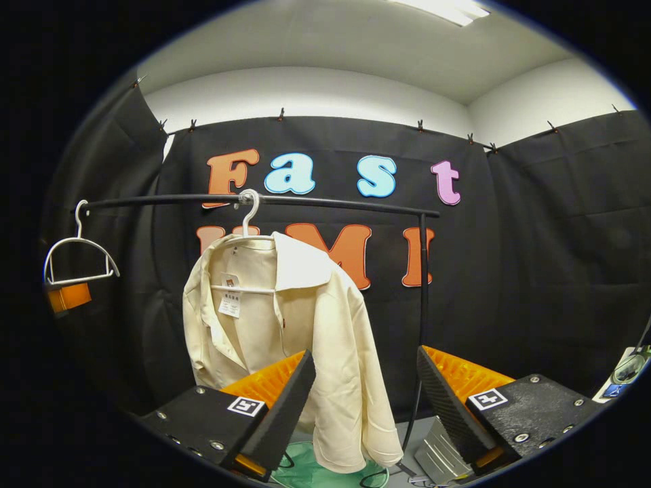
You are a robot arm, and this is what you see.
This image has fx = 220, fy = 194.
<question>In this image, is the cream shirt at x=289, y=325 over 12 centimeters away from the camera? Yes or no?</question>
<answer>Yes</answer>
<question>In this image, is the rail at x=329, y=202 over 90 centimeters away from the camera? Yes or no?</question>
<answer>No</answer>
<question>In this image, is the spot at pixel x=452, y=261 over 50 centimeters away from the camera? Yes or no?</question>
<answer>Yes</answer>
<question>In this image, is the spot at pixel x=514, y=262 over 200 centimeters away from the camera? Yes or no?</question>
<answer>No</answer>
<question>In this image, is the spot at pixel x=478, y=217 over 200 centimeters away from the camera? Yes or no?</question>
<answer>No</answer>
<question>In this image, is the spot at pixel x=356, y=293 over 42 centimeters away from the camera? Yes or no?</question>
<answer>No</answer>
